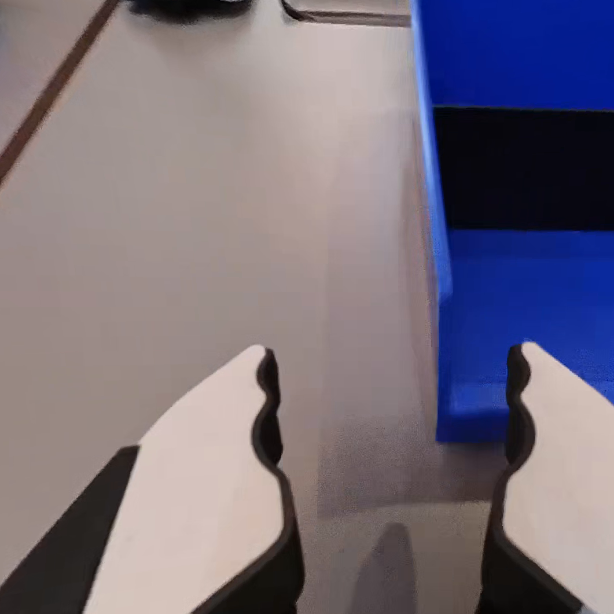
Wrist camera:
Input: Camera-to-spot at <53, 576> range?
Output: 6.9 cm
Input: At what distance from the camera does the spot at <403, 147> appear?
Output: 34.6 cm
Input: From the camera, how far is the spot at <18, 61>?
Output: 46.5 cm
